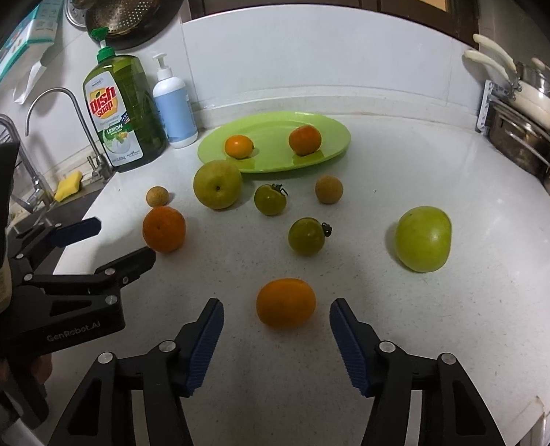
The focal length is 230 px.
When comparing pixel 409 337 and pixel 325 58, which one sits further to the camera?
pixel 325 58

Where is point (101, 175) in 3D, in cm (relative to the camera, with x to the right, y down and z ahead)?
(-36.0, -10.9, 35.9)

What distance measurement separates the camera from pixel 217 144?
0.326 m

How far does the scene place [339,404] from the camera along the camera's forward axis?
0.094 m

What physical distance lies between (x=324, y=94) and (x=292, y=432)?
0.506 meters

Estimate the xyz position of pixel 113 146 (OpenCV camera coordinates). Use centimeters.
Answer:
(-28.8, -14.5, 31.4)

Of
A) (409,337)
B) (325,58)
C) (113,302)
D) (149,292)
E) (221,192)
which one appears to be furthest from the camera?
(325,58)

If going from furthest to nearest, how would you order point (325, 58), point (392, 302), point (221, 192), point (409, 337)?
point (325, 58), point (221, 192), point (392, 302), point (409, 337)

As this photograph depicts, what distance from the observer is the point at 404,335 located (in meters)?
0.118

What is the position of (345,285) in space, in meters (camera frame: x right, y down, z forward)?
(0.051, 0.044, 0.153)

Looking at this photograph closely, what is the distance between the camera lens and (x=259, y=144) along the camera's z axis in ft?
1.062

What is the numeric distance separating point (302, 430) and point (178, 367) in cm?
8.7

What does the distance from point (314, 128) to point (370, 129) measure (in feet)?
0.532

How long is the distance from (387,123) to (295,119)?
0.633 ft

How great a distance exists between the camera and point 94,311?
0.250ft

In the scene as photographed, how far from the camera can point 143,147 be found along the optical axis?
33.5 cm

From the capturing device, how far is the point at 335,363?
0.373 feet

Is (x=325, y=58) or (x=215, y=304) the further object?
(x=325, y=58)

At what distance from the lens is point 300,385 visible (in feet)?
0.350

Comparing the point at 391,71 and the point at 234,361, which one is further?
the point at 391,71

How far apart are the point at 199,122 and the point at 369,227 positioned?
398 mm

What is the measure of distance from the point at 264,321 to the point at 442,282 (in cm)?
14.2

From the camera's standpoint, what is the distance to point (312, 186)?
0.792ft
